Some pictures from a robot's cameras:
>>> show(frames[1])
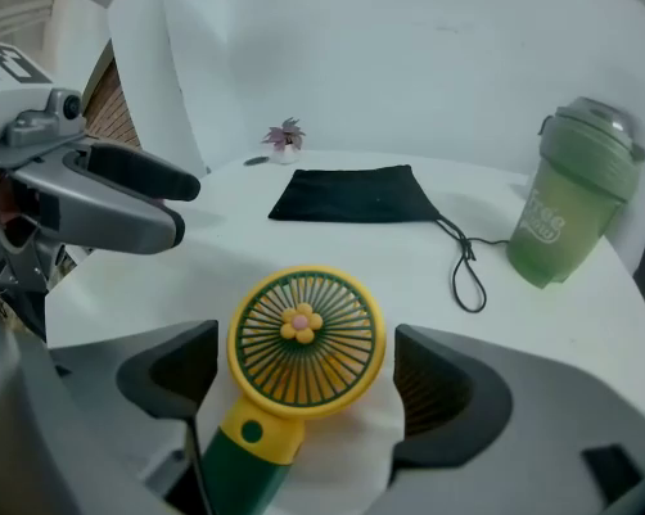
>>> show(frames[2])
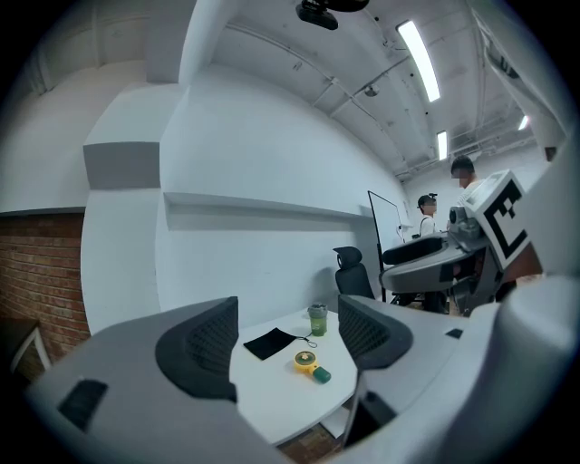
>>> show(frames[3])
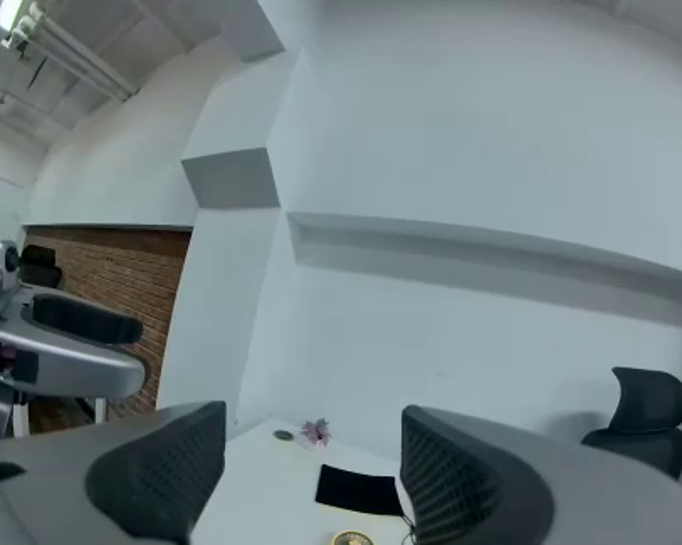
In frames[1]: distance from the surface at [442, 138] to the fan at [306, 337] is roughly 0.519 m
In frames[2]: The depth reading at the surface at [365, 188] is 1.675 m.
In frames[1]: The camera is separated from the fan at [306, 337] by 0.101 m.
